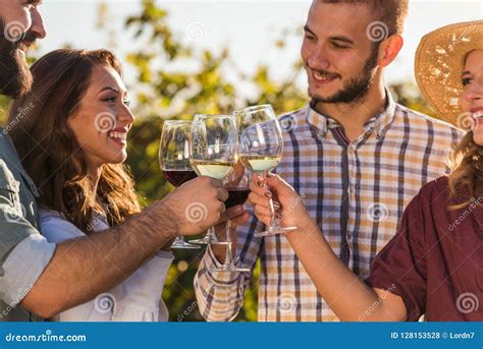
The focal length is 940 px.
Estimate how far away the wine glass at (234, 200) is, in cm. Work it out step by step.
Endpoints: (237, 161), (237, 271)
Actual size ≈ 37.5 cm
Apparent size = 271 - 161 = 110 px
Distance from the camera = focal length × actual size / apparent size = 940 × 37.5 / 110 = 320.5 cm
